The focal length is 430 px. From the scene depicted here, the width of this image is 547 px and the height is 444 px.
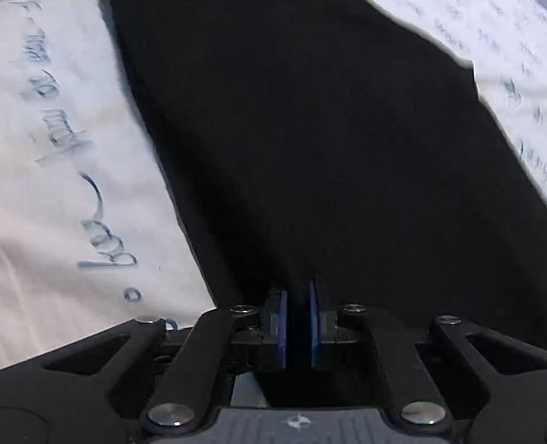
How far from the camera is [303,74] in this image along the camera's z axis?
0.215m

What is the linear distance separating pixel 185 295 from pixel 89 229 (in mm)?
45

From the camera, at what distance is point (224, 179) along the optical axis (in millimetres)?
167

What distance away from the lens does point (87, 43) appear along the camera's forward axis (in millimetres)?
221

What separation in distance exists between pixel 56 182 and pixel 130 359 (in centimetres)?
11.6

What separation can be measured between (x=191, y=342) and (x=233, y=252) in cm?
7.3

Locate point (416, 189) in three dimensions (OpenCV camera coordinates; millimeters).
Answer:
(65, -14, 189)

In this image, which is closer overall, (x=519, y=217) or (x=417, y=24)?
(x=519, y=217)

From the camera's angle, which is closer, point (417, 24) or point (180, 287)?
point (180, 287)

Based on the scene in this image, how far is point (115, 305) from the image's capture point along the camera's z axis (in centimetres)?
14.0

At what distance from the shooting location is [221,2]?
24.5 cm

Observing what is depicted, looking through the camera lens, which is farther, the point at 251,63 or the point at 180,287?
the point at 251,63

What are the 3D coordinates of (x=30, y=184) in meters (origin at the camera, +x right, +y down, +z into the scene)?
(-0.101, -0.014, 0.158)

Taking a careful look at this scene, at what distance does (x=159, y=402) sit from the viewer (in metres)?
0.061

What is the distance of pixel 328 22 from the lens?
10.04 inches

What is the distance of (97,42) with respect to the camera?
8.81 inches

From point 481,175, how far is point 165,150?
0.155 m

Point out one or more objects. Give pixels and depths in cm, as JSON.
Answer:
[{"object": "bed quilt", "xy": [15, 159], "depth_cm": 16.3}]
